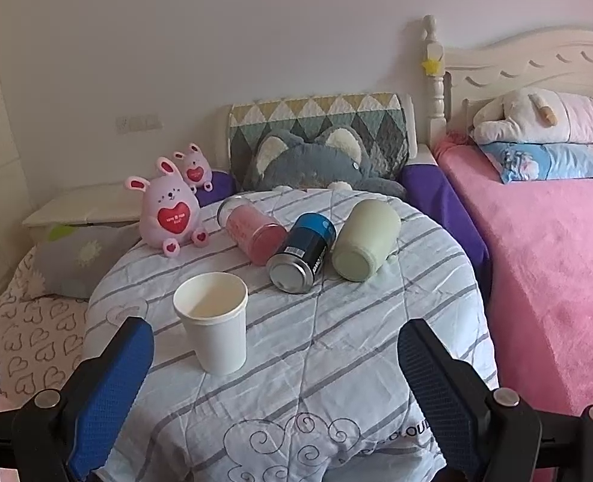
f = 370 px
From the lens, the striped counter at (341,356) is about 37.5 cm away.
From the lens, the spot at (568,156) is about 102.8 cm away.
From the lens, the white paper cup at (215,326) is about 32.9 cm away.
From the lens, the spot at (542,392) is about 48.3 cm away.
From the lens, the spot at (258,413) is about 32.6 cm away.
